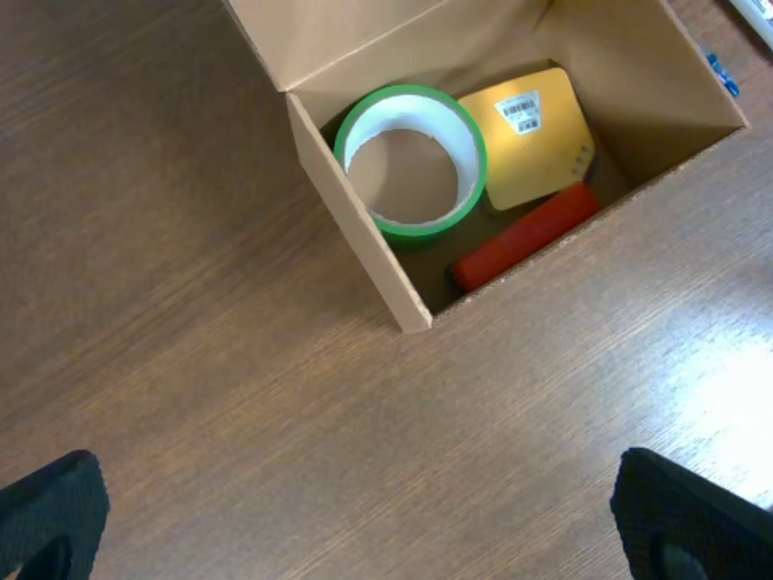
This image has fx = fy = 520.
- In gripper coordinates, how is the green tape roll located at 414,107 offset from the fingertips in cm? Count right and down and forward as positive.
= (+3.0, -3.3, +26.4)
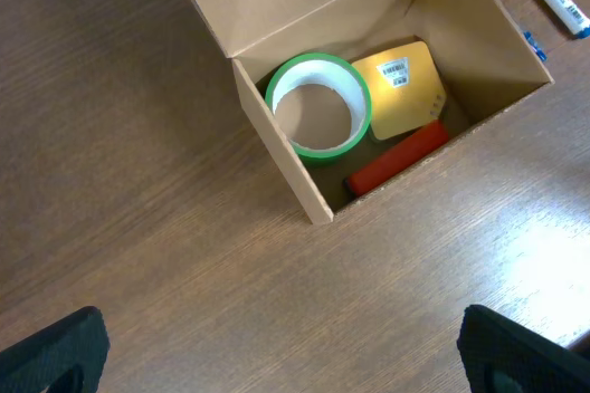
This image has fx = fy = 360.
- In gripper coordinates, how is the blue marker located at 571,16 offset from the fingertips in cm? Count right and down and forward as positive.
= (+28.2, -7.6, +32.9)
